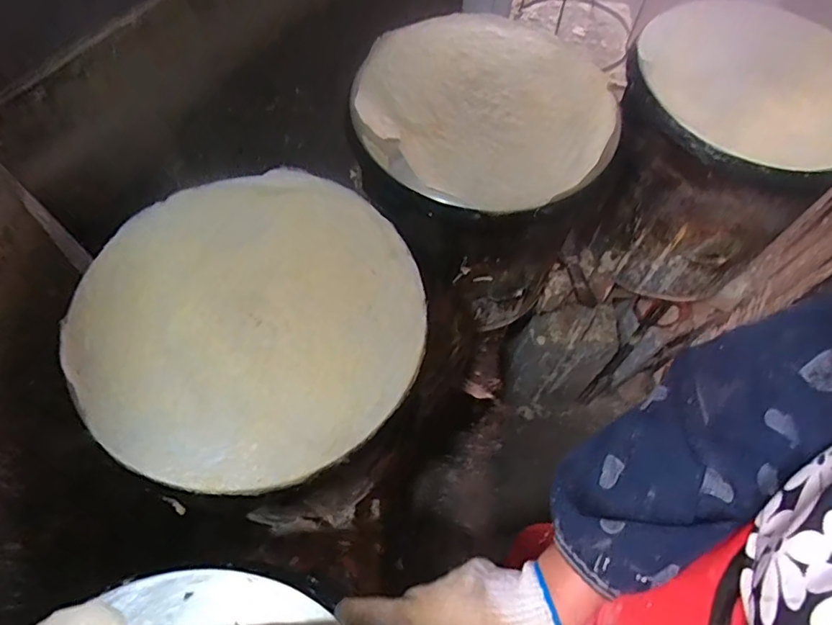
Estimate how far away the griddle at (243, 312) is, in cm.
58.5
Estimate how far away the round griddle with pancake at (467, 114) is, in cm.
74.2
